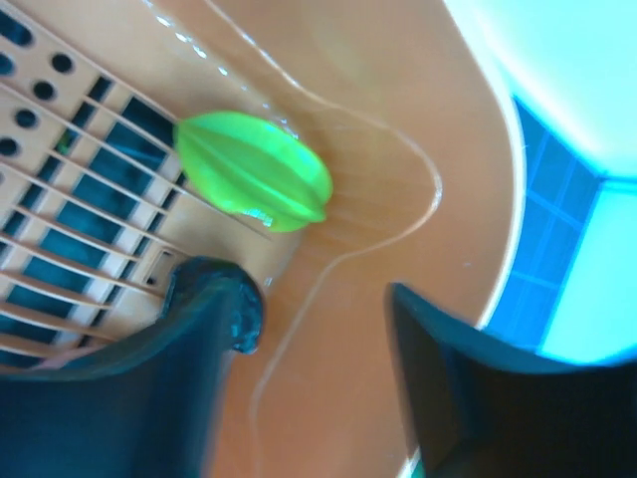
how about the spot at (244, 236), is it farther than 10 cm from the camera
Yes.

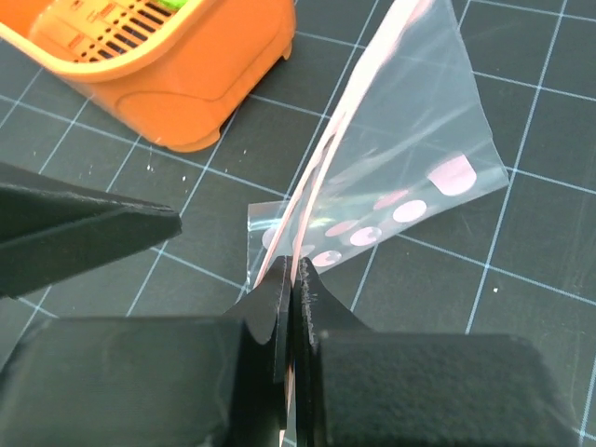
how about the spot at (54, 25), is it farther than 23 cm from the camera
Yes.

